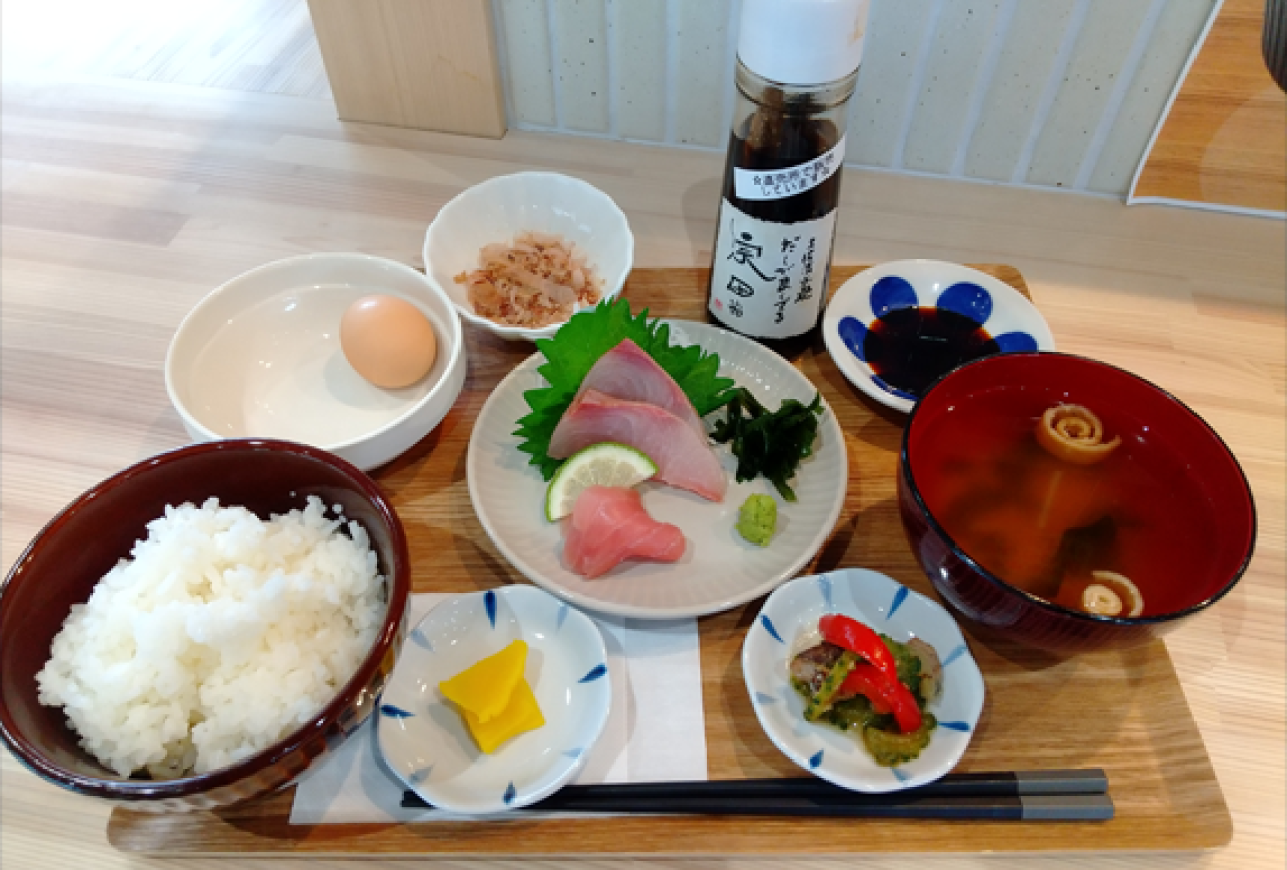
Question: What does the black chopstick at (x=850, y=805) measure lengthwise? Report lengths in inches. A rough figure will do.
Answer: Physically, the black chopstick at (x=850, y=805) is about 9 inches in length.

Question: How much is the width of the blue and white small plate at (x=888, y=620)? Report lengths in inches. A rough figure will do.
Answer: The blue and white small plate at (x=888, y=620) is roughly 3 inches across.

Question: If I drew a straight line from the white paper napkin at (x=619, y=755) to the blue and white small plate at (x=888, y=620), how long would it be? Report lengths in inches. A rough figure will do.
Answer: Between the white paper napkin at (x=619, y=755) and the blue and white small plate at (x=888, y=620), the distance is 4 inches.

